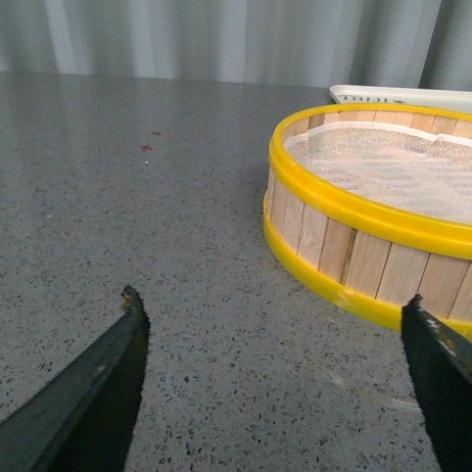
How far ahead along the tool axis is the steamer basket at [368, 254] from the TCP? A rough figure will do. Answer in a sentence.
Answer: The axial distance from the jaws to the steamer basket at [368, 254] is 10 centimeters.
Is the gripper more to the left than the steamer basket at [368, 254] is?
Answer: Yep
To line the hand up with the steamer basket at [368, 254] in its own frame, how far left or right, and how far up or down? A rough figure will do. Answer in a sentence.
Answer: Move the gripper 6 centimeters to the right and 4 centimeters down.
